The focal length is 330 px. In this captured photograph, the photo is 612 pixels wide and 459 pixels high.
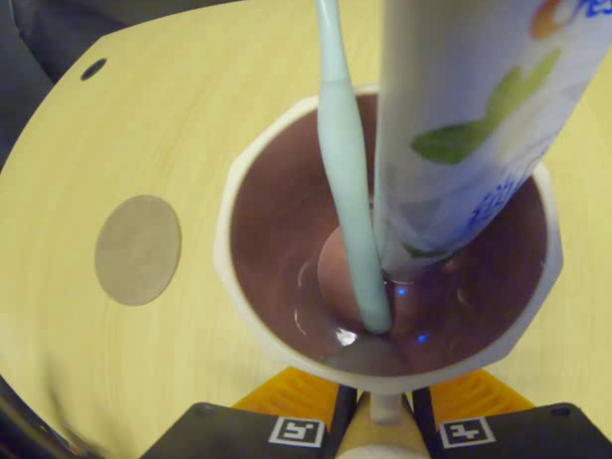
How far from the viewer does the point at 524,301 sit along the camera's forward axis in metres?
0.059

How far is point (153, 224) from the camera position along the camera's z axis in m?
0.208

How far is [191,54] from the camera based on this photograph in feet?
0.932

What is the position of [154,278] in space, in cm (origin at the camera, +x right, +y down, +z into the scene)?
(-10.3, 3.8, 19.3)

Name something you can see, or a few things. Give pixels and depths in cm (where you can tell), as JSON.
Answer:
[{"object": "toothbrush", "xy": [342, 123]}, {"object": "cup", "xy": [243, 174], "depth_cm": 8.1}]

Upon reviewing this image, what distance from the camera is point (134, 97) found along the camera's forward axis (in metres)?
0.278

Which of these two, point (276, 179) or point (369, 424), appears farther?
point (276, 179)

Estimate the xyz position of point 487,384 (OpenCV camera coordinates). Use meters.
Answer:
(0.054, 0.059, 0.079)

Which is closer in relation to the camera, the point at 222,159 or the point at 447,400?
the point at 447,400

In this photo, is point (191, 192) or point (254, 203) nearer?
point (254, 203)

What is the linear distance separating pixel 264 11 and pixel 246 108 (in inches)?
7.63

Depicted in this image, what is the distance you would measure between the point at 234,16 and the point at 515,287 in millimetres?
415

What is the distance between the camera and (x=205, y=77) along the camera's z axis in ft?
0.845

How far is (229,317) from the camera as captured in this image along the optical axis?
173mm

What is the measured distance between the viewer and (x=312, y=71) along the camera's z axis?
23.3cm

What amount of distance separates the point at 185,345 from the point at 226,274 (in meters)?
0.132

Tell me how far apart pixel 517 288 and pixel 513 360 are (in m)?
0.106

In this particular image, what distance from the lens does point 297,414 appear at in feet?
0.267
